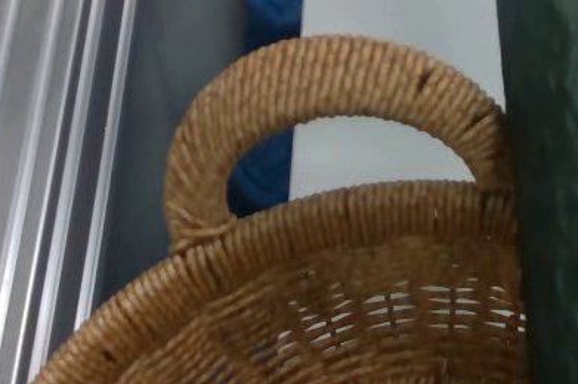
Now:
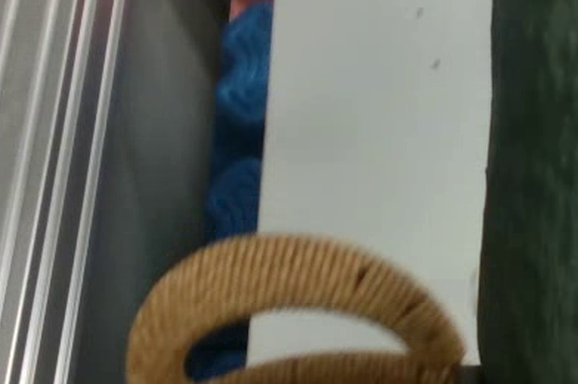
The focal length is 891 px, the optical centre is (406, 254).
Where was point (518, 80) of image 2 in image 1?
moved
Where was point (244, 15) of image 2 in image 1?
out of view
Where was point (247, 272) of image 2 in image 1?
[298, 71]
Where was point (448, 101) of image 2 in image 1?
out of view
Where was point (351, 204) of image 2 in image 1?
hidden
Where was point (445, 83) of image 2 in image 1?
out of view
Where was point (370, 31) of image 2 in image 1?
out of view
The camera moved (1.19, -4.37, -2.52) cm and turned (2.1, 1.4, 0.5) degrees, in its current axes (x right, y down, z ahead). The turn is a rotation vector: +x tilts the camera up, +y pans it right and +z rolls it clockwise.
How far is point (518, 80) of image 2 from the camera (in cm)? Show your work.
In image 1: it moved, so can't triangulate
Depth ~ 14.6 cm
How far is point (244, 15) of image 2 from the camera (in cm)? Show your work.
In image 1: out of view, so can't triangulate
Depth ~ 74.3 cm
